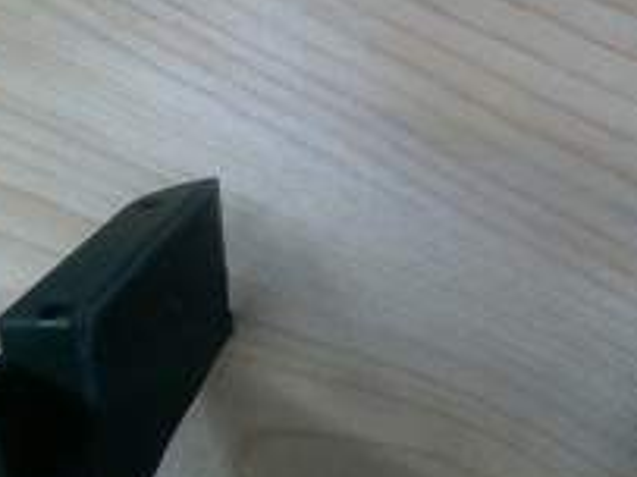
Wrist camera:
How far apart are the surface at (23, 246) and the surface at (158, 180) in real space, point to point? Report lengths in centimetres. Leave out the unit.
2.4
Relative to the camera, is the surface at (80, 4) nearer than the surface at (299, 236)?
no
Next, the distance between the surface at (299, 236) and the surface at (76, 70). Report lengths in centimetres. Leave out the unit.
5.6
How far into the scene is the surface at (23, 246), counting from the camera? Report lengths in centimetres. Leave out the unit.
12.2
